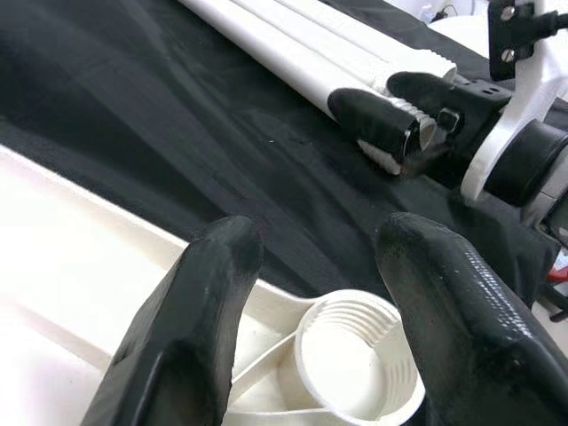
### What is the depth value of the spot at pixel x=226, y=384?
7.2 centimeters.

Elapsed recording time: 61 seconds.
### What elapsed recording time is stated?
The stated elapsed recording time is 61 seconds.

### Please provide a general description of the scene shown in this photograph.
Two black gripper fingers extend over a white part with a round, open socket. Behind it, several white tubes lie on a dark, slightly wrinkled cloth. Another mechanical device with black and pale parts is visible at the right.

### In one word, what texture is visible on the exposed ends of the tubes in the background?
Ridged

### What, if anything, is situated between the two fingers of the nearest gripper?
The round, open end of a white part is between the fingers, although firm contact cannot be confirmed.

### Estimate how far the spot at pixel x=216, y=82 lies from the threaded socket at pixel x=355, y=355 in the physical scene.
23.4 centimeters.

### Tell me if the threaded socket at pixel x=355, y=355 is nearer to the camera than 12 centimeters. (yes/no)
No.

